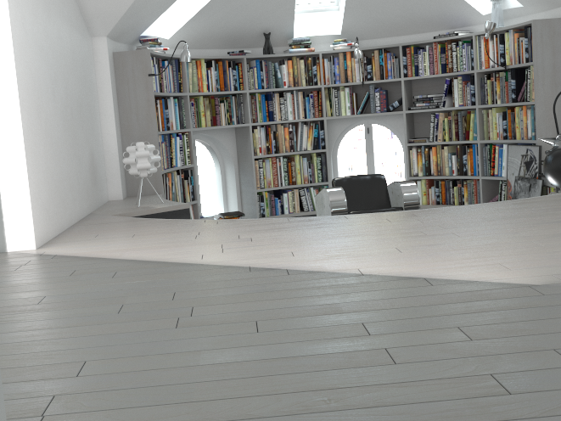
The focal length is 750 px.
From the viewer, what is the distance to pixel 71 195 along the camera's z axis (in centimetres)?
532

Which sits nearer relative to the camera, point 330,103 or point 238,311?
point 238,311

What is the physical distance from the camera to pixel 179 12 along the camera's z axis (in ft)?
26.0

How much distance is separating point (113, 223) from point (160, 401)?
11.6 ft

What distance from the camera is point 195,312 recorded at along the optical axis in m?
2.58

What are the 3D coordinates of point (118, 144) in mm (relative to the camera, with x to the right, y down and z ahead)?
(-1489, -604, 6866)

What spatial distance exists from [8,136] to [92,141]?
2086 millimetres

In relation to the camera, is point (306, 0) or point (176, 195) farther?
point (306, 0)

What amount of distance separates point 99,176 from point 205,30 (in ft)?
8.45

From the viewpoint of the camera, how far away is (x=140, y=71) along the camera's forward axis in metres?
7.00

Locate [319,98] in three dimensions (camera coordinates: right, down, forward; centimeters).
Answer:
(46, -133, 898)

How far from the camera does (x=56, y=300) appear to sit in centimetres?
292

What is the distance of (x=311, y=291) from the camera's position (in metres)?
2.76

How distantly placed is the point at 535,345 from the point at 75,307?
5.37 feet

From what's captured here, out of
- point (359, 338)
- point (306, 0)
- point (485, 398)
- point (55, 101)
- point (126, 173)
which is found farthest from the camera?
point (306, 0)

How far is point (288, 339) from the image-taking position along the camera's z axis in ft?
7.18

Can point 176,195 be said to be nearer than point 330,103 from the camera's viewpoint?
Yes

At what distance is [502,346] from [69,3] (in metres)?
4.81

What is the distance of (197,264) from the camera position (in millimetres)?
3452

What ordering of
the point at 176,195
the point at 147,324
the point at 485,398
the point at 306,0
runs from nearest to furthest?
the point at 485,398, the point at 147,324, the point at 176,195, the point at 306,0

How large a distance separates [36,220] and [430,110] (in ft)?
17.7

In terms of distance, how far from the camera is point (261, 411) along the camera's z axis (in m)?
1.67

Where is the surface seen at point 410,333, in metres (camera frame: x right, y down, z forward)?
(0.37, 0.35, 2.16)
